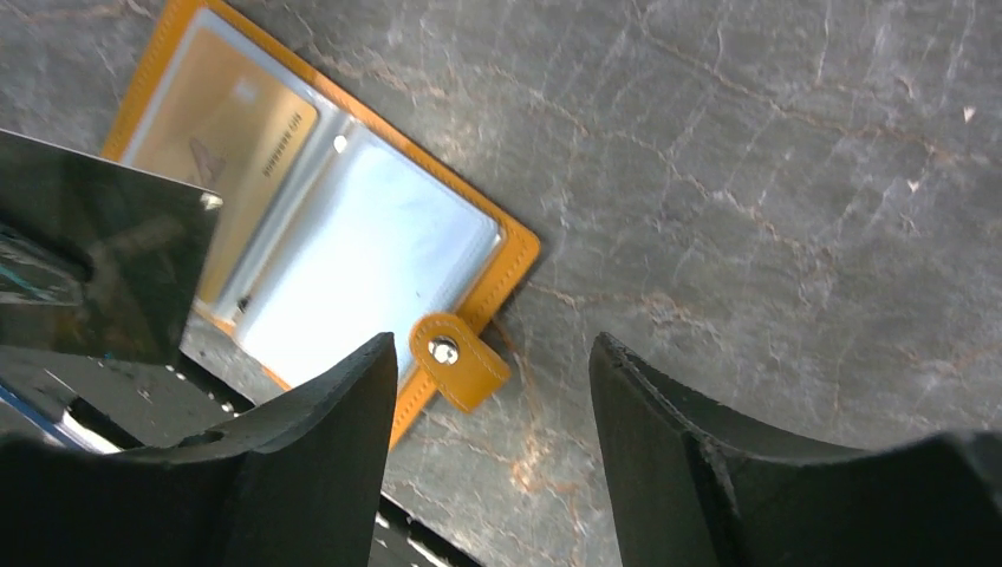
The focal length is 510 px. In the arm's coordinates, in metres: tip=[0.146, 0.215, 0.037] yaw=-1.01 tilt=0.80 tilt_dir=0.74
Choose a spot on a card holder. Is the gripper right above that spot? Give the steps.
Card holder: pixel (363, 248)
Spot straight below the gripper: (510, 322)
Offset right in the image ~ -0.050 m
Offset up in the image ~ 0.027 m
Image right, in the arm's axes = (cos(yaw), sin(yaw)) = (cos(-1.01), sin(-1.01)) = (0.532, -0.847)
Image up, in the arm's axes = (-sin(yaw), cos(yaw)) = (0.847, 0.532)
Move = offset right * image right + offset up * image up = -0.050 * (0.532, -0.847) + 0.027 * (0.847, 0.532) = (-0.004, 0.057) m
Goal = tip + move = (0.146, 0.215) + (-0.004, 0.057) = (0.142, 0.272) m
Distance to move = sqrt((-0.004)**2 + 0.057**2) = 0.057 m
Lined up (within 0.02 m)? 0.057 >= 0.02, so no
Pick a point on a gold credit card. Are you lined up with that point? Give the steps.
Gold credit card: pixel (231, 126)
Spot straight below the gripper: (510, 322)
Offset right in the image ~ -0.098 m
Offset up in the image ~ 0.070 m
Image right, in the arm's axes = (cos(yaw), sin(yaw)) = (cos(-1.01), sin(-1.01)) = (0.532, -0.847)
Image up, in the arm's axes = (-sin(yaw), cos(yaw)) = (0.847, 0.532)
Move = offset right * image right + offset up * image up = -0.098 * (0.532, -0.847) + 0.070 * (0.847, 0.532) = (0.007, 0.120) m
Goal = tip + move = (0.146, 0.215) + (0.007, 0.120) = (0.153, 0.335) m
Distance to move = sqrt(0.007**2 + 0.120**2) = 0.120 m
Lined up (within 0.02 m)? 0.120 >= 0.02, so no
